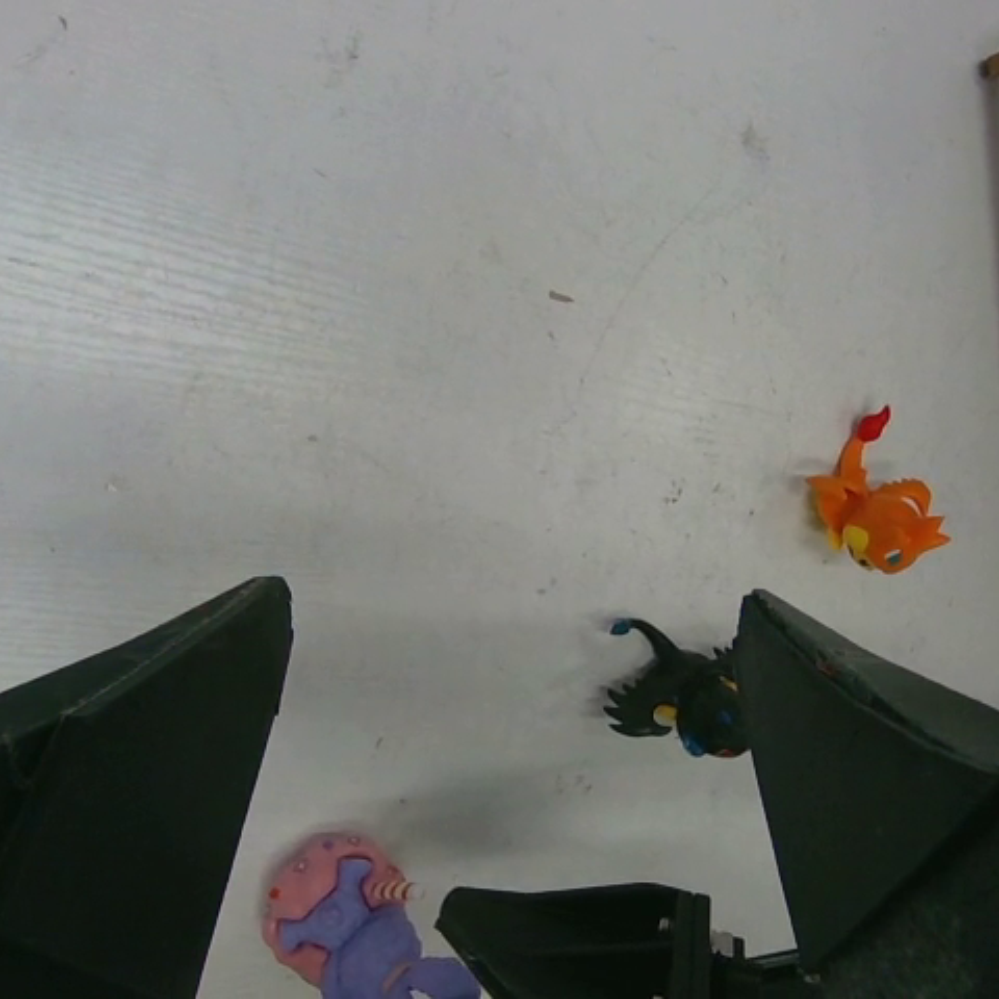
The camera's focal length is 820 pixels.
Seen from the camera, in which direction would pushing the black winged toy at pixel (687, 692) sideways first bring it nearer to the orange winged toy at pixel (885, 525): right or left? right
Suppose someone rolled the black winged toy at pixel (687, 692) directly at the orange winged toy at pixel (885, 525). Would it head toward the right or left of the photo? right
